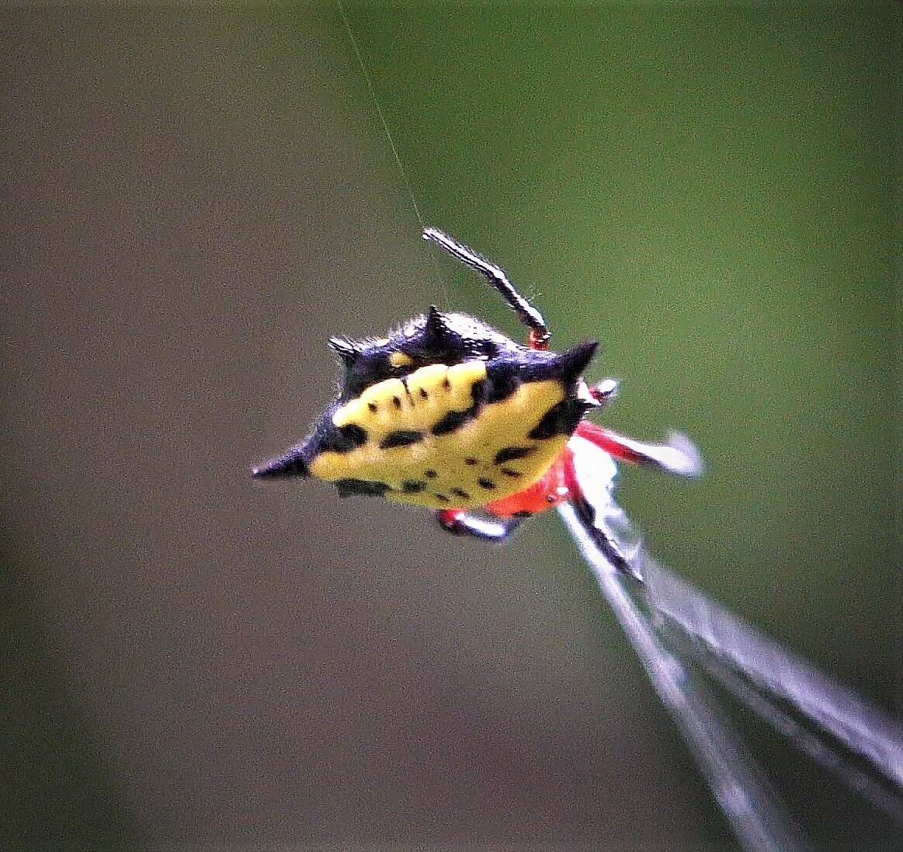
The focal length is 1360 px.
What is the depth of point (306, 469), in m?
0.048
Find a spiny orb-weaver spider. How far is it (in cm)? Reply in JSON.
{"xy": [465, 419], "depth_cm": 4.3}
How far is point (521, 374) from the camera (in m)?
0.043
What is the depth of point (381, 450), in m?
0.045
